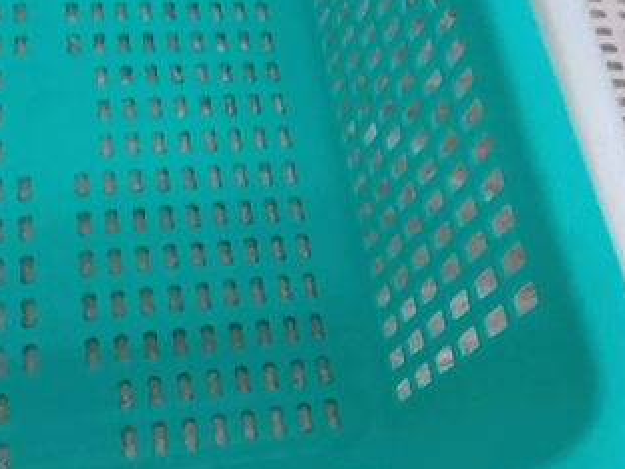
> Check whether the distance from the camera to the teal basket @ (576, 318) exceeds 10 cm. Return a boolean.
true
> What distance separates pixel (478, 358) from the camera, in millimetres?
roughly 198 mm
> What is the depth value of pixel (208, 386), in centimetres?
roughly 24.8 cm
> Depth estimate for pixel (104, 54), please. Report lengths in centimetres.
roughly 30.2 cm
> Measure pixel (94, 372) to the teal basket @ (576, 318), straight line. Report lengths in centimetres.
roughly 15.1 cm
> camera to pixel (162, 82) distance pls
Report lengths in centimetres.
roughly 29.9 cm
